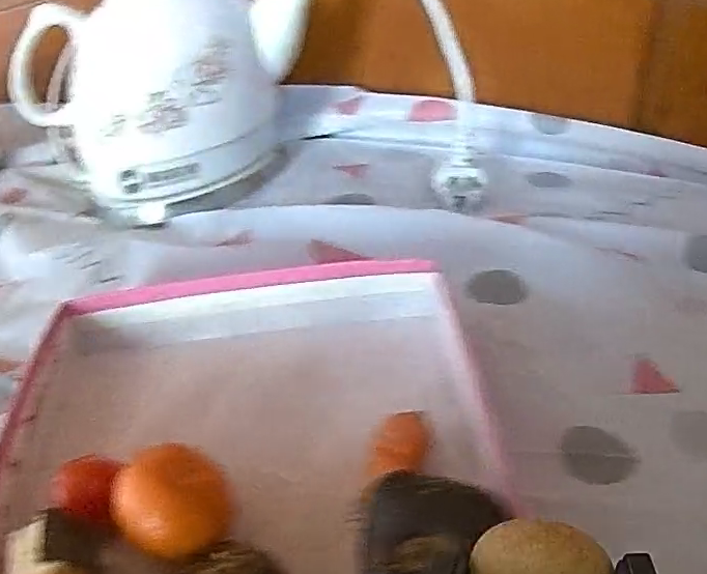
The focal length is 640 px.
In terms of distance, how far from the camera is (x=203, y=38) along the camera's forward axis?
0.373 meters

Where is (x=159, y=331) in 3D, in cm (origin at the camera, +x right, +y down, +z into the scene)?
(-9.4, 1.8, 29.7)

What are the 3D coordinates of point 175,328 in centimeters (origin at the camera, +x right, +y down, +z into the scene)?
(-8.6, 1.7, 29.7)

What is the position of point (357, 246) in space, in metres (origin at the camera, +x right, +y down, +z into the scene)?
(0.002, -0.023, 0.355)

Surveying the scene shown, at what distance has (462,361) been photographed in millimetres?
239

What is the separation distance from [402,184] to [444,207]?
0.040 m

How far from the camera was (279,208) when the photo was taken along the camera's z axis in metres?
0.374

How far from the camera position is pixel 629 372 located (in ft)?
0.870

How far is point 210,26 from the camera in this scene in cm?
37.5

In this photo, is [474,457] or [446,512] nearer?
[446,512]

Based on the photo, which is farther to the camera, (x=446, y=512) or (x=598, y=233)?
(x=598, y=233)

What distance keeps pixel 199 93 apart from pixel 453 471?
28.2 centimetres

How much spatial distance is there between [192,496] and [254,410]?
0.072 m

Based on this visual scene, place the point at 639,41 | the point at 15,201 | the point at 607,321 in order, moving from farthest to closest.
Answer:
the point at 15,201 > the point at 639,41 > the point at 607,321

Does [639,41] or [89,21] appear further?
[639,41]

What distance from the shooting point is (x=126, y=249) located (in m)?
0.360

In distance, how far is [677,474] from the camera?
215 mm

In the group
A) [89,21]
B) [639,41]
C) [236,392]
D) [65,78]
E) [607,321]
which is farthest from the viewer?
[65,78]

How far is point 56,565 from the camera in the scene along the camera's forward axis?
0.168 meters

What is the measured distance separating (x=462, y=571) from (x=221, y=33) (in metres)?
0.363

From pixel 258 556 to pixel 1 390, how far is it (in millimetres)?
191

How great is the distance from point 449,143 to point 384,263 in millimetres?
215

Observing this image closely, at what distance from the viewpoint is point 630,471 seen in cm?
21.6
